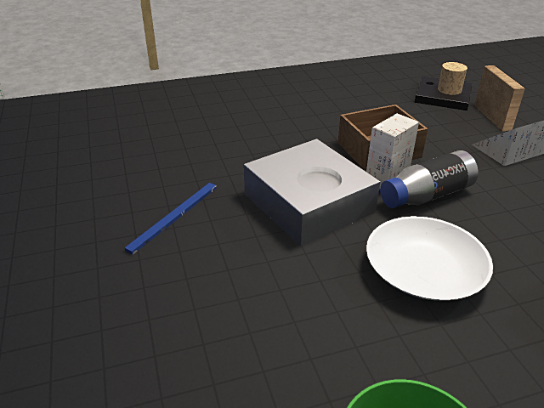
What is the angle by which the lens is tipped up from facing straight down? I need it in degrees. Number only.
53

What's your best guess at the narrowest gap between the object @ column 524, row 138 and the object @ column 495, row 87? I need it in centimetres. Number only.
0.5

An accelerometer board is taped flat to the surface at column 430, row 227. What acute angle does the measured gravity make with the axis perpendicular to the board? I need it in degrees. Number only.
48

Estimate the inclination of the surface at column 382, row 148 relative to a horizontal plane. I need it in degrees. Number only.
90

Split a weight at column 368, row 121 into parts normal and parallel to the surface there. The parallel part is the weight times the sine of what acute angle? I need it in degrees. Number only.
90

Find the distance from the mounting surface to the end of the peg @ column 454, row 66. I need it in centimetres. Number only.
3.6

